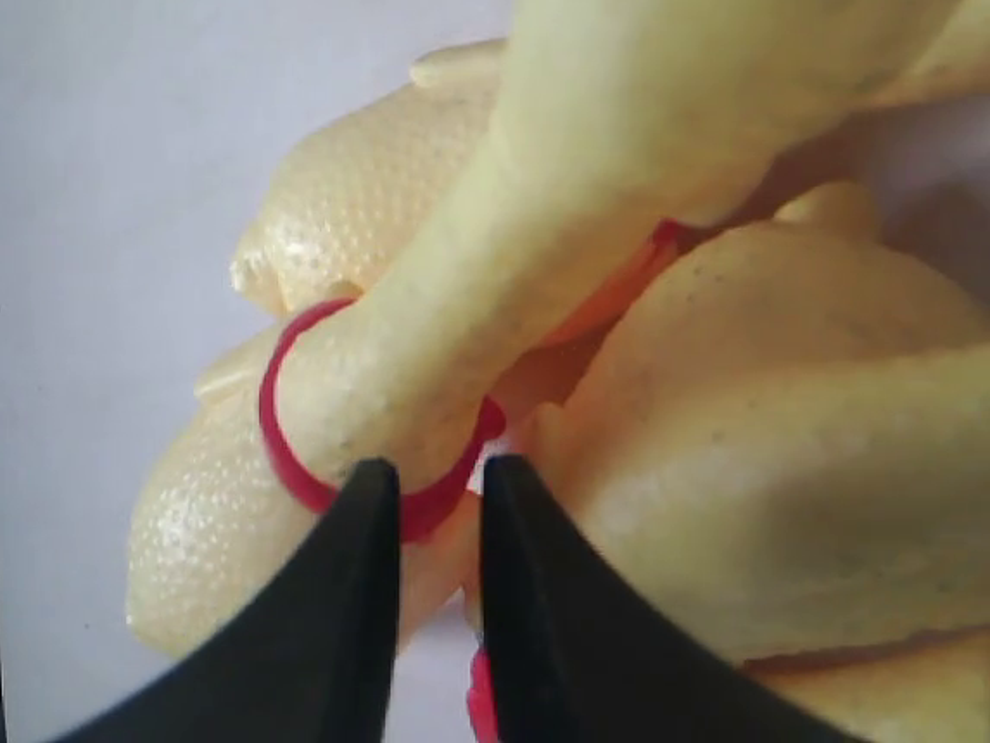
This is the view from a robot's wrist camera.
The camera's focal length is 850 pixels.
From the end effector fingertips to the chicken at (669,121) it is 66 mm.
